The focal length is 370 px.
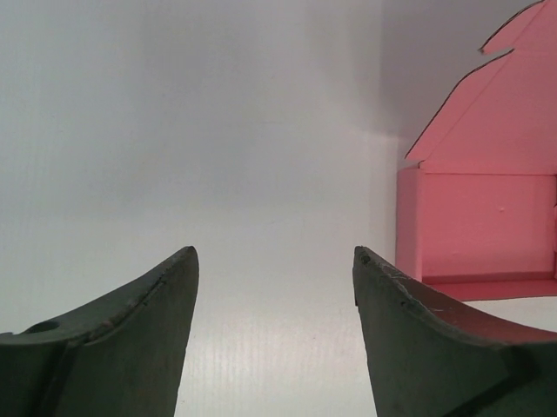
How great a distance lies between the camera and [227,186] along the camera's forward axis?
0.230 m

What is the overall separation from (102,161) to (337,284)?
0.535 ft

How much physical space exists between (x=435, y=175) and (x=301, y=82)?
0.108 meters

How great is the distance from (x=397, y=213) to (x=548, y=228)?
118 mm

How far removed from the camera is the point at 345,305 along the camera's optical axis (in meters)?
0.246

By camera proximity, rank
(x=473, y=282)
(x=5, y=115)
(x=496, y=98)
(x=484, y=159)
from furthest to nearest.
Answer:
1. (x=473, y=282)
2. (x=484, y=159)
3. (x=5, y=115)
4. (x=496, y=98)

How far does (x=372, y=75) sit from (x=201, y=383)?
0.736 ft

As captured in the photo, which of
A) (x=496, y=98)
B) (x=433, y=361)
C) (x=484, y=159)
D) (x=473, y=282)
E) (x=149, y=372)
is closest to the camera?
(x=433, y=361)

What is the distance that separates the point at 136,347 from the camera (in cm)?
8.3

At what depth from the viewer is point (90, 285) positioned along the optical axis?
0.219m

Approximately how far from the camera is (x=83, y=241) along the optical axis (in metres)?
0.218

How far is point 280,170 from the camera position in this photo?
23.4 cm

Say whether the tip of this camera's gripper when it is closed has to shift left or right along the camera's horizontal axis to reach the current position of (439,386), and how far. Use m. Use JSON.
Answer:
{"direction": "right", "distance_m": 0.031}

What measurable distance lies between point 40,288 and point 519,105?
0.277 meters

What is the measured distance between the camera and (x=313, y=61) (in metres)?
0.234

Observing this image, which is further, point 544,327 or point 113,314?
point 544,327

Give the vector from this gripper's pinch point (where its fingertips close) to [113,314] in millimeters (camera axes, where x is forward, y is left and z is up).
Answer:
(-69, 34, -5)

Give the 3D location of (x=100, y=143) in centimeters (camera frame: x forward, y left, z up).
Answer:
(21.6, 10.3, 3.8)

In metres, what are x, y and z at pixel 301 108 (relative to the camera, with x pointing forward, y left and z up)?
(0.234, -0.014, 0.063)

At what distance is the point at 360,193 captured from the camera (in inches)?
9.59

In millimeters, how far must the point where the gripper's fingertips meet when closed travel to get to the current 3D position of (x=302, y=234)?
91

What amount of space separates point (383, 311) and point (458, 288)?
174 mm

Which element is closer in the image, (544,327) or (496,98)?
(496,98)

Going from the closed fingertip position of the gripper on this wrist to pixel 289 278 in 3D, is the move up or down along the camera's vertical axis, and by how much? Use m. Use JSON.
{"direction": "down", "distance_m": 0.026}

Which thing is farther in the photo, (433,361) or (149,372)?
(149,372)

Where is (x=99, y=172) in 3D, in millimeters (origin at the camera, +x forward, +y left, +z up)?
(217, 104, 21)

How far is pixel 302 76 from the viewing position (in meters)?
0.233
